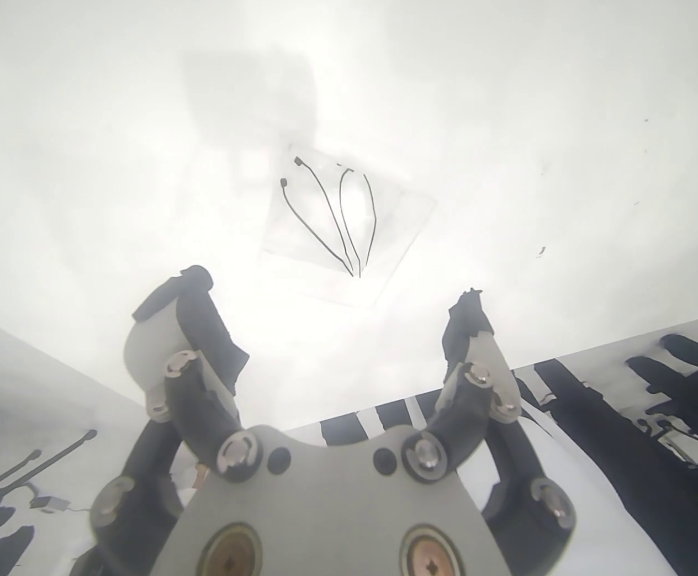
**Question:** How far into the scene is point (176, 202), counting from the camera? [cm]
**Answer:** About 16.5 centimetres

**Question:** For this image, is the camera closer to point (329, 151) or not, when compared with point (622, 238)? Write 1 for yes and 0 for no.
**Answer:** 1

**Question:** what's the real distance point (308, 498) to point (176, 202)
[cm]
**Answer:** About 19.0 centimetres

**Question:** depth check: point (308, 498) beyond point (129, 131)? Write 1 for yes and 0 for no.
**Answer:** 0

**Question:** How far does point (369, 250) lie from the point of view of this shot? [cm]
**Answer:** About 21.2 centimetres

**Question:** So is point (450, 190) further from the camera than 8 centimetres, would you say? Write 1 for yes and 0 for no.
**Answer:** 1

